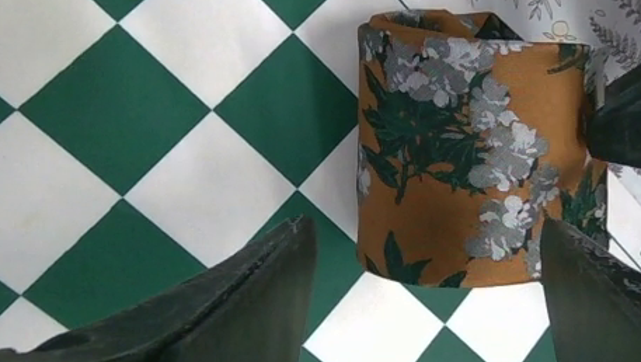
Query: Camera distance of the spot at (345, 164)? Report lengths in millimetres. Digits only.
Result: 210
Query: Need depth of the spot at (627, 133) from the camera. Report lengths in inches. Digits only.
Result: 6.0
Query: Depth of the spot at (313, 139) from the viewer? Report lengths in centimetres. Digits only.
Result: 20.8
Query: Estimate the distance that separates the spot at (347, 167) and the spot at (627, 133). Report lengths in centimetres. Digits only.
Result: 9.4
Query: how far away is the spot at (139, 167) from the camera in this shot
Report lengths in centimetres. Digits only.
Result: 19.5
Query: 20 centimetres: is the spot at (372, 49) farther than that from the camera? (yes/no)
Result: No
